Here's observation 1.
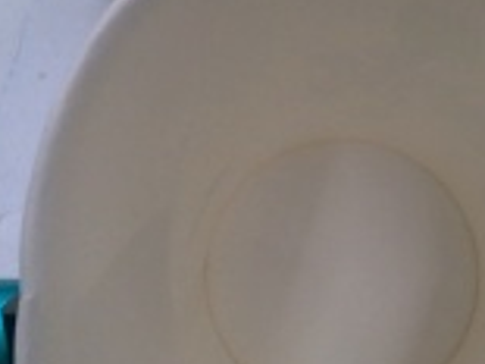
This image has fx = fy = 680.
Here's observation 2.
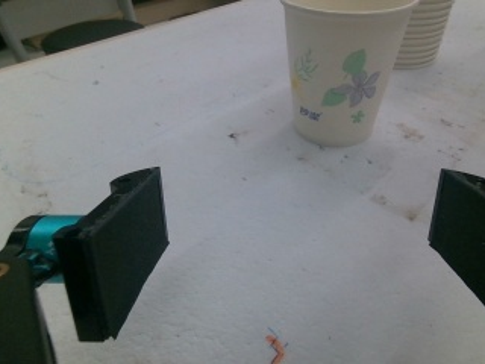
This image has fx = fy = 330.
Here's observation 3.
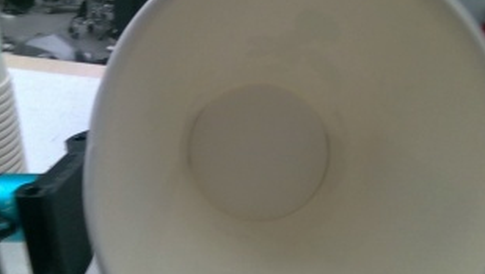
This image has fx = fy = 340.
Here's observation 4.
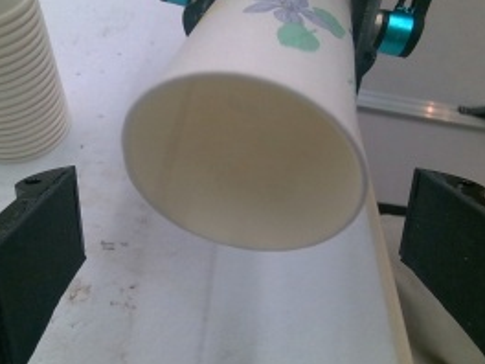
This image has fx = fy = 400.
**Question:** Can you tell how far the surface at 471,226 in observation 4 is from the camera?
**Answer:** 8.6 centimeters

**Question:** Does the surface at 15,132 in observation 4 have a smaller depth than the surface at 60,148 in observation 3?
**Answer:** Yes

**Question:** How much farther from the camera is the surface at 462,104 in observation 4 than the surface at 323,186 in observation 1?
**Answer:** 140.6 centimeters

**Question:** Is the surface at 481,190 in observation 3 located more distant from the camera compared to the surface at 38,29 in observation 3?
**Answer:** No

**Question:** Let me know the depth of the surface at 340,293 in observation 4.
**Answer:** 23.6 centimeters

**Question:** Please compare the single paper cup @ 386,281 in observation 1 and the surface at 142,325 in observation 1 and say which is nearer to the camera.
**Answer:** The surface at 142,325 in observation 1

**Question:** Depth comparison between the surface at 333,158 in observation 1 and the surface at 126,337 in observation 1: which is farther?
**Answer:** The surface at 333,158 in observation 1

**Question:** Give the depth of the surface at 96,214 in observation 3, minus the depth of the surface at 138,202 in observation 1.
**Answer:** -2.9 centimeters

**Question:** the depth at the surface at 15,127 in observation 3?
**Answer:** 20.3 centimeters

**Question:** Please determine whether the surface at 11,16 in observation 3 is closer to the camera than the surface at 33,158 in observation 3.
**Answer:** No

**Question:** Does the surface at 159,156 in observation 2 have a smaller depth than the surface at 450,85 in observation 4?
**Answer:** Yes

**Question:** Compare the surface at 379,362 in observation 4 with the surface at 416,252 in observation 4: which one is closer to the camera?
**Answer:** The surface at 416,252 in observation 4

